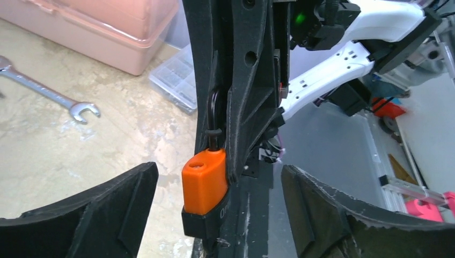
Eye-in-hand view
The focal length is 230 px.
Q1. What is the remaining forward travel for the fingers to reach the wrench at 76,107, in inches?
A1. approx. 10.1 inches

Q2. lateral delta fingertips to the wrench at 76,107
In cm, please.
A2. left 29.7 centimeters

